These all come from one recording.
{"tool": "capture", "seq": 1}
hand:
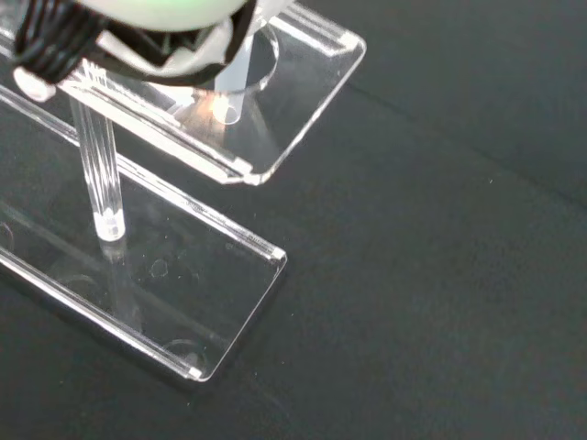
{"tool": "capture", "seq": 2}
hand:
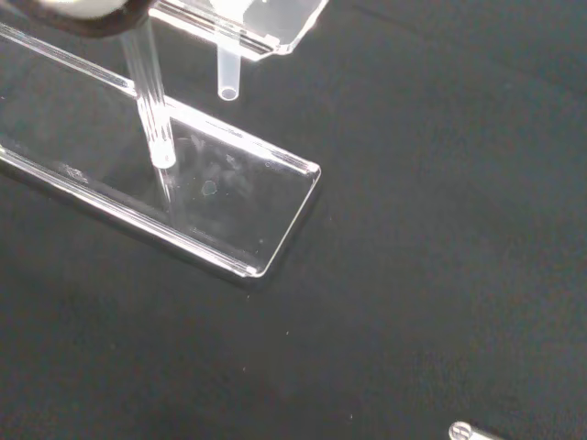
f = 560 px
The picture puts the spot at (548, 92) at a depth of 45.9cm.
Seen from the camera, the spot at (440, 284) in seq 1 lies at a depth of 37.6cm.
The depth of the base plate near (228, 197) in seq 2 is 38.4cm.
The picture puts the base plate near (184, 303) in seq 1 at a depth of 33.2cm.
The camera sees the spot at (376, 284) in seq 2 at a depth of 36.4cm.
